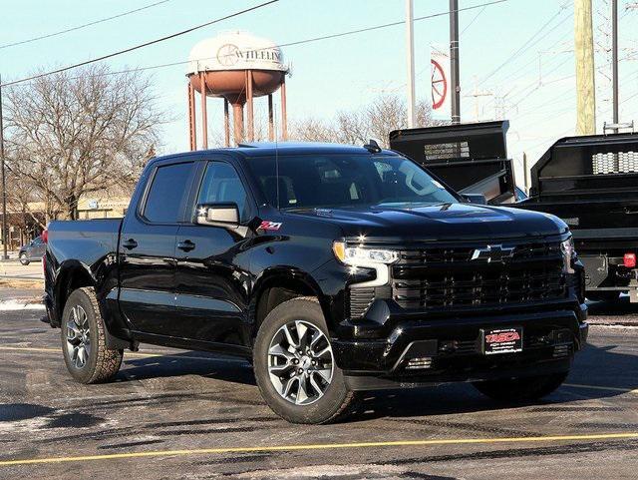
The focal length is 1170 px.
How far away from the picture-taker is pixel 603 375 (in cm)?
950

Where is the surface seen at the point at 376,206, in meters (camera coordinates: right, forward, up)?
(0.40, 8.18, 0.24)

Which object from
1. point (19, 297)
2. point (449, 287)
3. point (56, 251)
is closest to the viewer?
point (449, 287)

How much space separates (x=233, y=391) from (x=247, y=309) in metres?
1.49

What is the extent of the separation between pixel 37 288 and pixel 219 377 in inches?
753

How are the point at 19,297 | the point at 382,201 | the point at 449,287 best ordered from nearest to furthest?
1. the point at 449,287
2. the point at 382,201
3. the point at 19,297

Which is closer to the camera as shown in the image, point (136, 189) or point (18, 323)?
point (136, 189)

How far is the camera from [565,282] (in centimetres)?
769

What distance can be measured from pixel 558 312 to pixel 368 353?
137 centimetres

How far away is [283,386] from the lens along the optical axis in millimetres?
7660

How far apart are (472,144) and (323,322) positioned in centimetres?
1181

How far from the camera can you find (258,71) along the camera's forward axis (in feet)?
198

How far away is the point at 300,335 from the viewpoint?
24.8 ft

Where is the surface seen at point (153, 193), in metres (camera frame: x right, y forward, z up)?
(-1.36, 9.53, 0.38)

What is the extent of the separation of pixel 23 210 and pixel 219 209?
58.2m

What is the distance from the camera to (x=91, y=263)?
33.0 feet

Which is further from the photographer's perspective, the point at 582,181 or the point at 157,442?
the point at 582,181

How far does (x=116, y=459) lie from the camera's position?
6742mm

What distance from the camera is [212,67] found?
194ft

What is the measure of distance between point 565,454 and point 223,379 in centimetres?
431

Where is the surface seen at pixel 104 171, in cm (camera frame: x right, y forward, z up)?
(-1082, 5869, 346)

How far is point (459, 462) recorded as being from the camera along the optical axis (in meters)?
6.25

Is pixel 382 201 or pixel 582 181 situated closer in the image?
pixel 382 201
